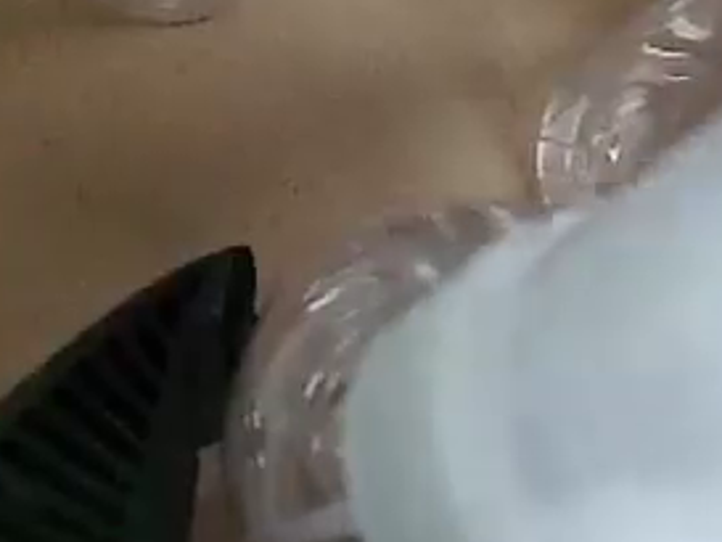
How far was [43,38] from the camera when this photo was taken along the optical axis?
7.68 inches

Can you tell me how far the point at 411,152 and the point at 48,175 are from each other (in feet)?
0.19

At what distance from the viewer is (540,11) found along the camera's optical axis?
203mm

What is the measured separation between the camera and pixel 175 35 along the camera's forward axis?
0.20 metres

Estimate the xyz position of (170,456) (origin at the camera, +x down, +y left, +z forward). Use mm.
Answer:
(17, 17, 110)

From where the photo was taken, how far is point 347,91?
0.20m

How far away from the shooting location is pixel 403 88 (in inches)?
7.84

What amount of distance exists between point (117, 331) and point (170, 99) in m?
0.08

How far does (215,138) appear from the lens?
195 millimetres

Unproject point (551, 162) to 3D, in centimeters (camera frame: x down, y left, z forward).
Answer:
(-1.7, -3.0, 18.9)

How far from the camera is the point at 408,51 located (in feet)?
0.66

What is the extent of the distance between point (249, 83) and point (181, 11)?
1.6 centimetres

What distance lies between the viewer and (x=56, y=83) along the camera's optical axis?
0.19 metres

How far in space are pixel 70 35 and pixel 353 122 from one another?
0.05m

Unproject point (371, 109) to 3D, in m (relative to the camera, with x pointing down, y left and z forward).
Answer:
(-0.027, -0.002, 0.198)

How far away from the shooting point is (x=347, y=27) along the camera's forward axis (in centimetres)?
20.0
